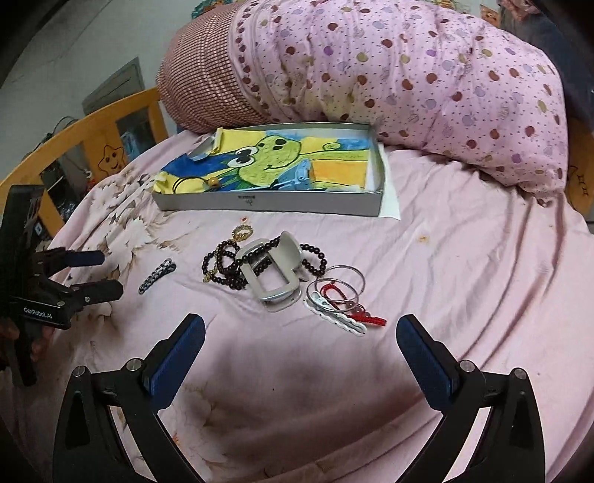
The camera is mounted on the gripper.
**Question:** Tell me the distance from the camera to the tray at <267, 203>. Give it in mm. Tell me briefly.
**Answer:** 275 millimetres from the camera.

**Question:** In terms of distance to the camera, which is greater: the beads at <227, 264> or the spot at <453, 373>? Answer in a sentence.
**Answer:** The beads at <227, 264> are the more distant one.

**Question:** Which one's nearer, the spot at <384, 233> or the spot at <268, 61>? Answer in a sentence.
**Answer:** The spot at <384, 233> is in front.

